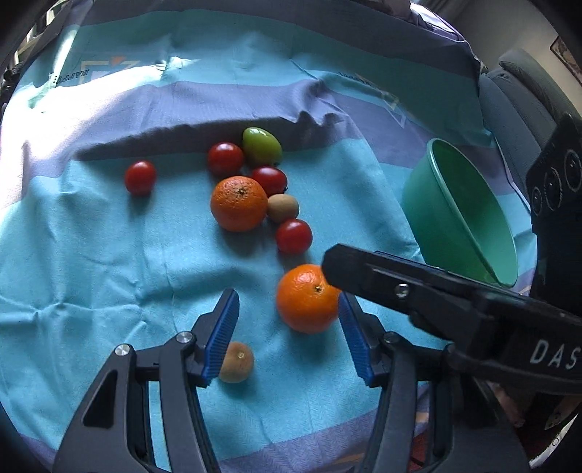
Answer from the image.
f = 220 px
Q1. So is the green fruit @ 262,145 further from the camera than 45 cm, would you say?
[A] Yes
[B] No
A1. B

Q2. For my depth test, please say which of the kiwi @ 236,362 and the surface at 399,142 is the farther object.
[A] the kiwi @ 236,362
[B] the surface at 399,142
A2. B

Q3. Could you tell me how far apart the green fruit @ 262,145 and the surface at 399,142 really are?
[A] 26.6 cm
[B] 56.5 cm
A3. A

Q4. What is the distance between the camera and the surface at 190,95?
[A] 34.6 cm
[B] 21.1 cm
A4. B

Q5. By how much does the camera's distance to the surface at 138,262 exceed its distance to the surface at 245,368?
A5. 2.1 cm

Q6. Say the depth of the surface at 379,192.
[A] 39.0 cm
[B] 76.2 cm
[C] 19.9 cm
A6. C

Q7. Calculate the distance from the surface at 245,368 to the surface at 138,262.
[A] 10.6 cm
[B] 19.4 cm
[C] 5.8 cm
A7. A

